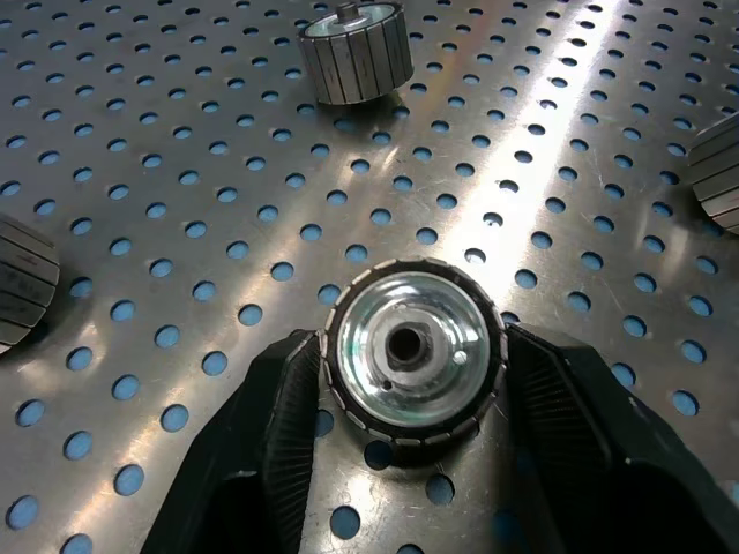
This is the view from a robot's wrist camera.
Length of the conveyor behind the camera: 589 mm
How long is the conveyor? 589 mm
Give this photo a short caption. Robot gripper above a perforated metal surface
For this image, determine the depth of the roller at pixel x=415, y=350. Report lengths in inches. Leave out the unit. 4.0
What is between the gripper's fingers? A round ridged part with a shiny metal top
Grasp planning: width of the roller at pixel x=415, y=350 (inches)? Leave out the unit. 1.6
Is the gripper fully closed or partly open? Partly open
